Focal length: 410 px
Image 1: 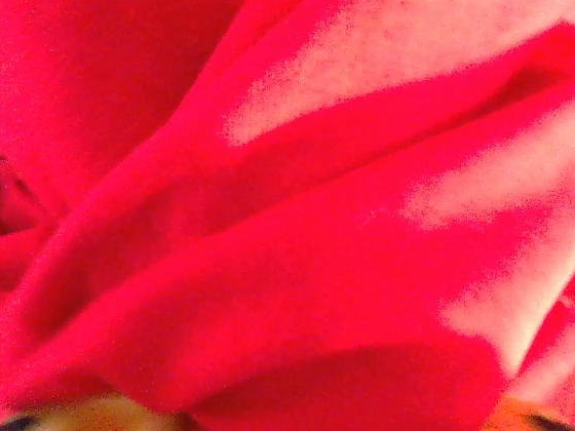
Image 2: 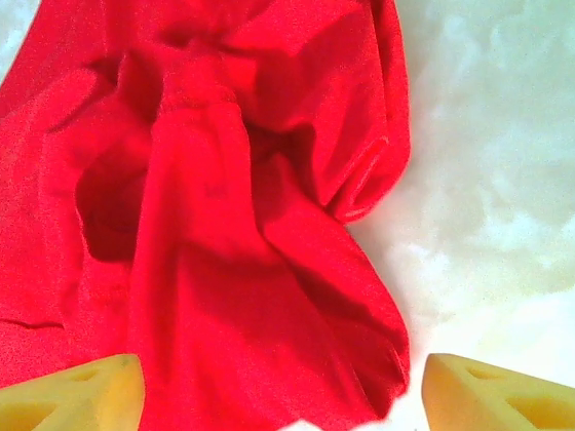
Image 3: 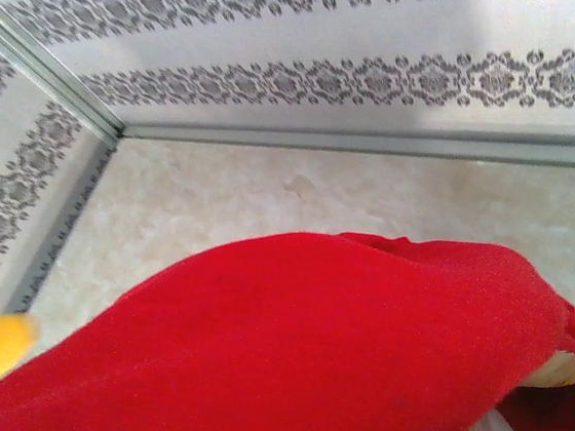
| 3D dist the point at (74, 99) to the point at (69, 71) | 4.9 centimeters |
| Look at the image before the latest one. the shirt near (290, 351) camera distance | 14.6 centimeters |
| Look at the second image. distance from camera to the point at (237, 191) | 16.4 centimeters |
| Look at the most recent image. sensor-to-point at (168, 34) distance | 49.6 centimeters |
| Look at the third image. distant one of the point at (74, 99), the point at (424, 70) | The point at (74, 99) |
